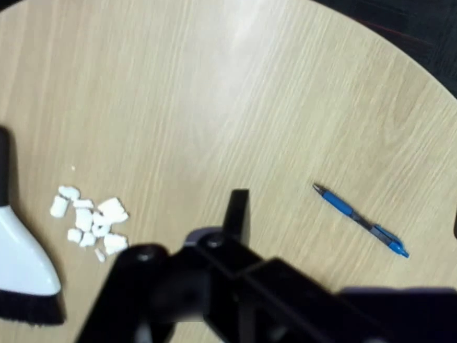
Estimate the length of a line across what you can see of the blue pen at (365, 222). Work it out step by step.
True size ≈ 14.2 cm
Opposite edges: (314, 183), (409, 255)
Apparent size = √((409 − 314)² + (255 − 183)²) = 119 px
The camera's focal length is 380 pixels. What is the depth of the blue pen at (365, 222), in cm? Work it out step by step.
Distance = focal length × true size ÷ apparent size = 380 × 14.2 ÷ 119 = 45.3 cm
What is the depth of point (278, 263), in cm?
9.7
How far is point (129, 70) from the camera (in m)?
0.435
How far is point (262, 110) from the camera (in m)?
0.431
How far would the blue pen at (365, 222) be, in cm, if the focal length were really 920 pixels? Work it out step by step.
Distance = focal length × true size ÷ apparent size = 920 × 14.2 ÷ 119 = 109.8 cm
